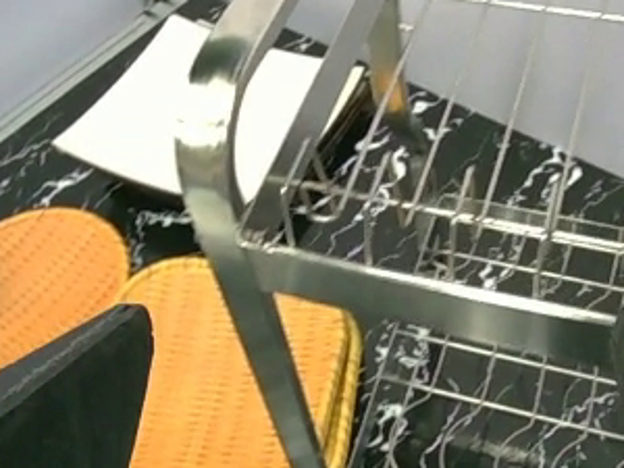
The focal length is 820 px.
Operator: I need to know: is pixel <277, 98> nearer the camera than pixel <271, 229> is? (yes/no)
Robot: No.
Operator: Give an estimate of the distance between pixel <271, 229> and pixel <121, 115>.
Robot: 532 mm.
Operator: the depth at pixel <267, 310>?
Robot: 342 mm.
Operator: What is the true 3D distance from pixel <512, 154> to pixel <267, 310>?
Robot: 504 mm.
